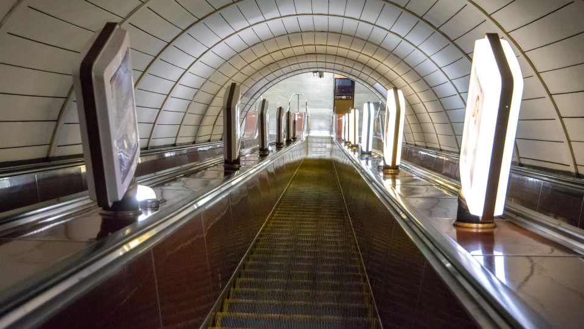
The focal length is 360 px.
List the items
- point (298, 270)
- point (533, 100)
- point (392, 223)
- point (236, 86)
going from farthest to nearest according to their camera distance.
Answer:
point (533, 100) → point (236, 86) → point (298, 270) → point (392, 223)

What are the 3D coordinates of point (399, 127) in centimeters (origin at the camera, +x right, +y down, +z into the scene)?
(179, -61, 603)

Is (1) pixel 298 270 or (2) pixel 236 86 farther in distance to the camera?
(2) pixel 236 86

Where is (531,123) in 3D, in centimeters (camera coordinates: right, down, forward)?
(744, -128, 1127)

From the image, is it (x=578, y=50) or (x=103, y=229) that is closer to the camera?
(x=103, y=229)

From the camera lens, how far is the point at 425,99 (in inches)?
750

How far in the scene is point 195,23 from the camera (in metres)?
12.4

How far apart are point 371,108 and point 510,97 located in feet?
30.0

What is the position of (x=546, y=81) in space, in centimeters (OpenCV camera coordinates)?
(667, -218, 950)

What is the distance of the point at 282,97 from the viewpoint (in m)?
39.6

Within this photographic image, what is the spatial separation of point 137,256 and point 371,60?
2018 centimetres

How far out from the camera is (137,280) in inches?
78.5

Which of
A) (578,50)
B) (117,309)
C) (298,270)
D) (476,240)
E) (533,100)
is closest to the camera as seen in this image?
(117,309)

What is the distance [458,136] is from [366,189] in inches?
590

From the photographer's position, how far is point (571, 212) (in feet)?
21.0

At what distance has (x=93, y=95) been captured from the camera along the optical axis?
2.09m

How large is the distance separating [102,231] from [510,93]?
2.74 metres

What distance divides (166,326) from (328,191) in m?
8.19

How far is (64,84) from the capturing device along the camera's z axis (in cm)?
983

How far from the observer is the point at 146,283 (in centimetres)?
208

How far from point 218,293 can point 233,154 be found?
3232 millimetres

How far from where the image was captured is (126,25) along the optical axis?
32.1 ft

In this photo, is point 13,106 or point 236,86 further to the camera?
point 13,106
